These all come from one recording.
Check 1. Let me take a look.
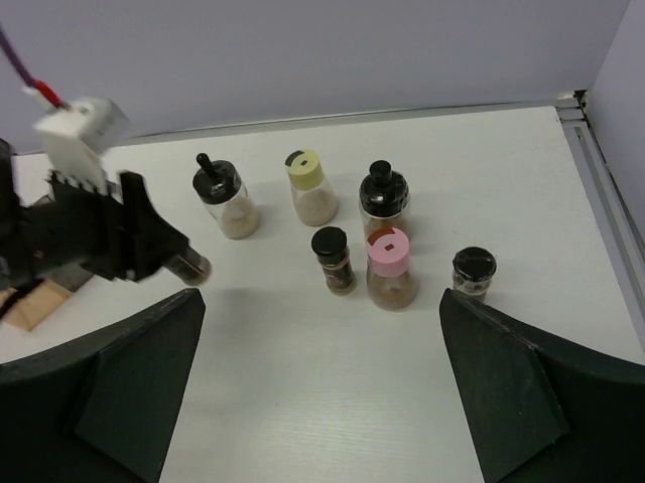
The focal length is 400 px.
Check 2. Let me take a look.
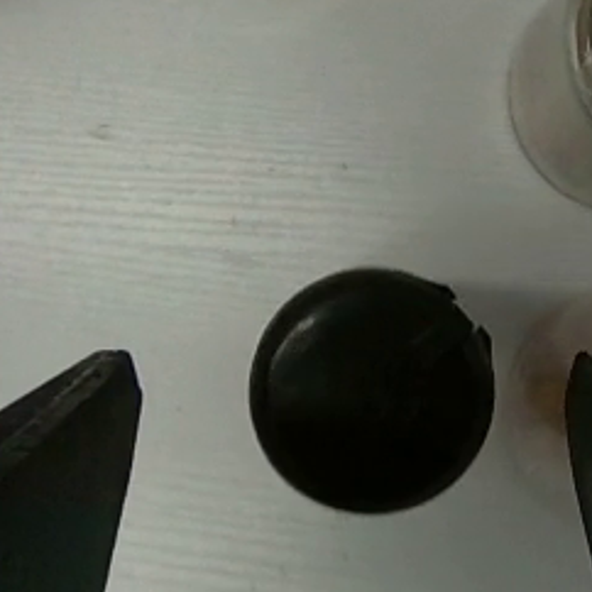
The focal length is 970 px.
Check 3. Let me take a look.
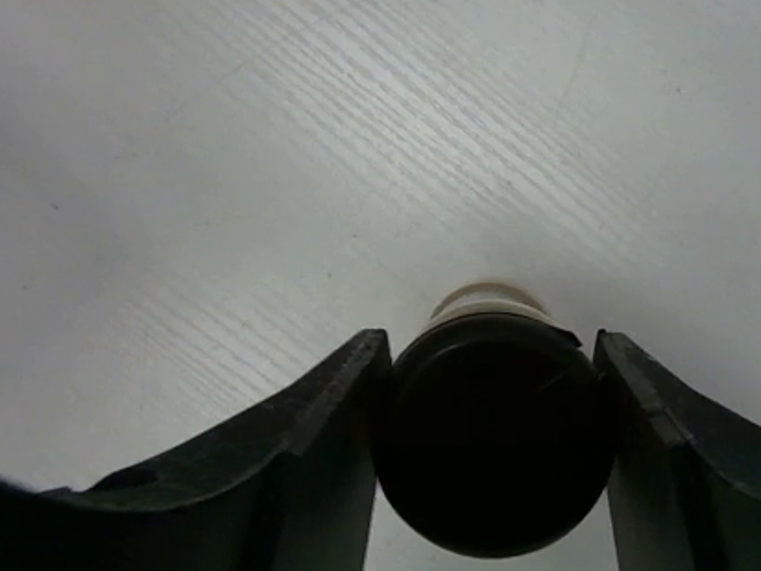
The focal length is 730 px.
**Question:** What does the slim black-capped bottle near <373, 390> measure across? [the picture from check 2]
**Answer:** 1.6 inches

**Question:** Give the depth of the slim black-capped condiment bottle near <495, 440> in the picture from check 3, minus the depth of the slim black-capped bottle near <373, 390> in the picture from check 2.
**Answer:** -1.6 inches

